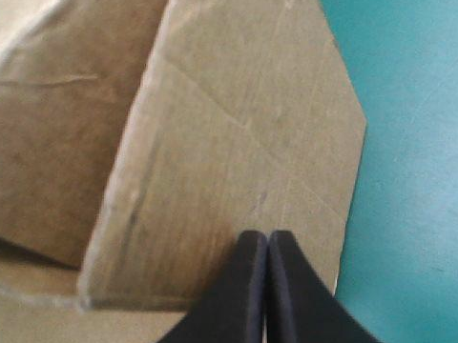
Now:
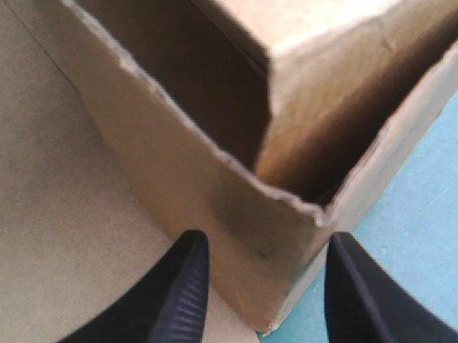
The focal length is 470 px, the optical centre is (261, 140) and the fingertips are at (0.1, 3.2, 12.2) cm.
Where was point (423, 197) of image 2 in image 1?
[404, 114]
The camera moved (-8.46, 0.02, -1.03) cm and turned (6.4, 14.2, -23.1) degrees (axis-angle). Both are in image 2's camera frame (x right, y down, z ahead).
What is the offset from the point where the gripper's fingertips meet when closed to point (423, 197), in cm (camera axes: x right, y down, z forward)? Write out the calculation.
Same point in image 1: (404, 114)
Lens distortion: small
With the camera's turn undone = (404, 114) rotated by (-6.4, -14.2, 23.1) degrees = (275, 199)
Parallax in x = 275 − 423 = -148 px
Pixels from centre = 275 − 261 = 14 px
Depth = (focal length × move right − pixels from centre × move ahead) ÷ parallax = (470 × (-8.46) − 14 × (-1.03)) ÷ (-148) = (-3976.2 − (-14.42)) ÷ (-148) = -3961.78 ÷ (-148) = 26.8 cm
Right of the camera = (x − centre x) × depth ÷ focal length = (423 − 261) × 26.8 ÷ 470 = 9.2 cm
Down from the camera = (y − centre y) × depth ÷ focal length = (197 − 140) × 26.8 ÷ 470 = 3.3 cm
Offset = (right, down, depth) − fingertips = (9.2, 3.3, 26.8) − (0.1, 3.2, 12.2) = (9.1, 0.1, 14.6) cm
Between the fingers? no
